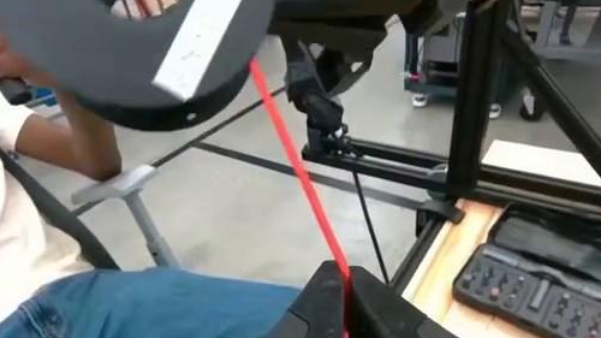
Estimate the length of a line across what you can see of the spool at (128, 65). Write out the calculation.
Actual span ~ 2.6 cm
Opposite edges: (128, 18), (128, 126)
Span in the image = 126 - 18 = 108 px
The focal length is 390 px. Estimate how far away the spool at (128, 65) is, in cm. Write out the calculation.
Distance = focal length * actual span / span in the image = 390 * 2.6 / 108 = 9.4 cm
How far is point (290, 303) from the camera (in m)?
0.550
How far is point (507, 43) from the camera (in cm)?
41.9
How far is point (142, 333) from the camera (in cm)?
60.2
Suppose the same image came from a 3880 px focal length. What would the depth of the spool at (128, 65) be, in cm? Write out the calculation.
Distance = focal length * actual span / span in the image = 3880 * 2.6 / 108 = 93.4 cm
